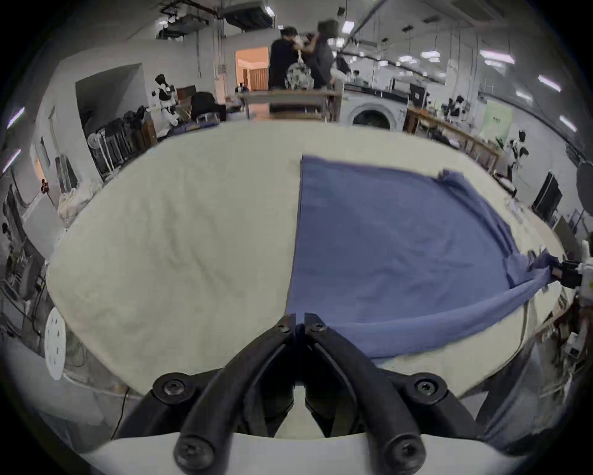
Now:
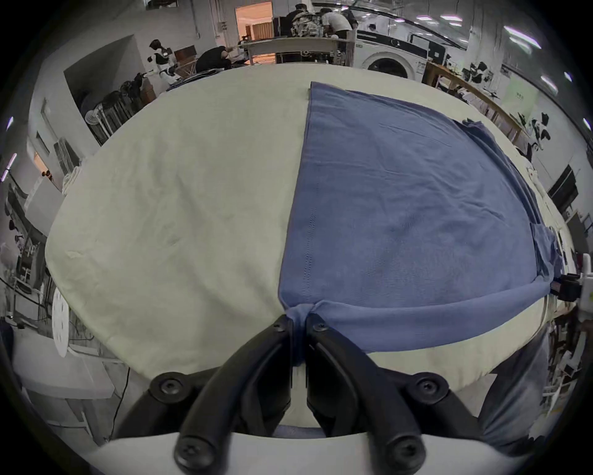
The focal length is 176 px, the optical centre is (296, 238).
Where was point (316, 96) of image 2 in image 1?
[307, 170]
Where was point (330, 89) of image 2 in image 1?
[319, 160]
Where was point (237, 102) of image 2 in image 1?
[237, 172]
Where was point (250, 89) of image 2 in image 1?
[248, 155]
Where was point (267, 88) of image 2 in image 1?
[263, 156]
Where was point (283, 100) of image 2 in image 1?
[278, 175]
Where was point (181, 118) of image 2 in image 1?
[187, 180]
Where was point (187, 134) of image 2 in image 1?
[195, 203]
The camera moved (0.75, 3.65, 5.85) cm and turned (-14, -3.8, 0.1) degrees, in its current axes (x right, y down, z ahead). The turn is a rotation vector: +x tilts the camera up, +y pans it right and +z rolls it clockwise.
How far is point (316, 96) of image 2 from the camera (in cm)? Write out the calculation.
In image 1: (307, 170)
Lens distortion: too large to triangulate
Depth by eye: about 27.3 cm
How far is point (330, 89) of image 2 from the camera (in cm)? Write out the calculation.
In image 1: (319, 160)
Lens distortion: too large to triangulate
Depth by eye: about 28.5 cm
